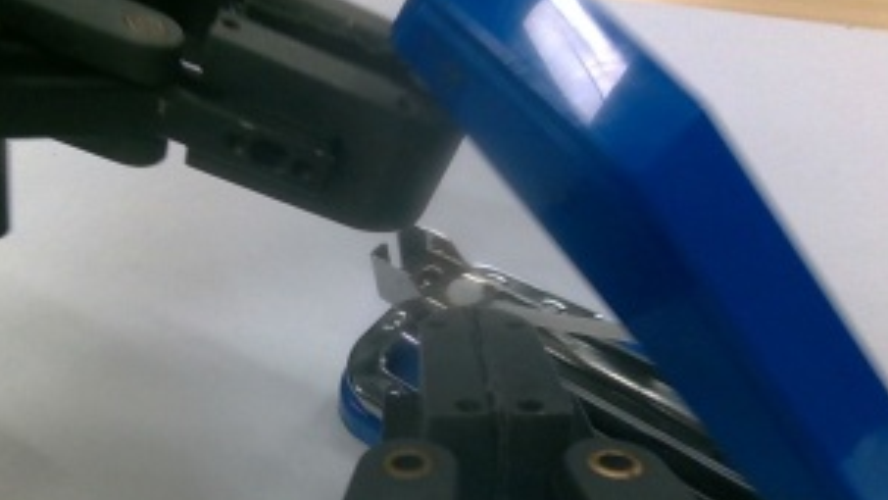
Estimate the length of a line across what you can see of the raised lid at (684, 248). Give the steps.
Real size ≈ 2.6 cm
Endpoints: (612, 308), (758, 189)
Apparent size = √((758 - 612)² + (308 - 189)²) = 188 px
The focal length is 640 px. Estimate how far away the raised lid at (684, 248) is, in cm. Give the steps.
Depth = focal length · real size / apparent size = 640 · 2.6 / 188 = 8.9 cm
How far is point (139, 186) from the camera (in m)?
0.260
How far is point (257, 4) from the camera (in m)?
0.103
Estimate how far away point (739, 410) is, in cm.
9.2
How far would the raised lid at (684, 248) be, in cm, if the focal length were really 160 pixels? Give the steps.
Depth = focal length · real size / apparent size = 160 · 2.6 / 188 = 2.2 cm
